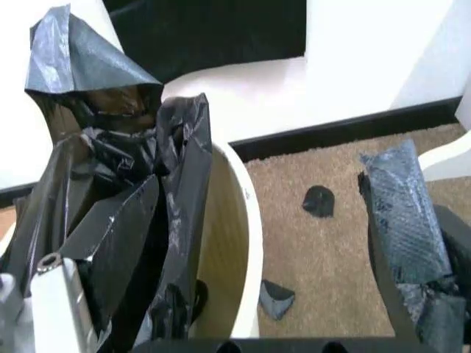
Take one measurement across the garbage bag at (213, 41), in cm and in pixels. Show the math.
Actual size ~ 30.3 cm
Edges: (120, 41), (305, 41)
Size in pixels = 305 - 120 = 185 px
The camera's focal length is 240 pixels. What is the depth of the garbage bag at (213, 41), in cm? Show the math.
Distance from the camera = focal length * actual size / size in pixels = 240 * 30.3 / 185 = 39.3 cm
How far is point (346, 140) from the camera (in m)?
0.57
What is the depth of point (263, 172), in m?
0.57
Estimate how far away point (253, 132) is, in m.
0.56
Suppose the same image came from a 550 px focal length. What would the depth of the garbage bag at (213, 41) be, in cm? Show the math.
Distance from the camera = focal length * actual size / size in pixels = 550 * 30.3 / 185 = 90.1 cm
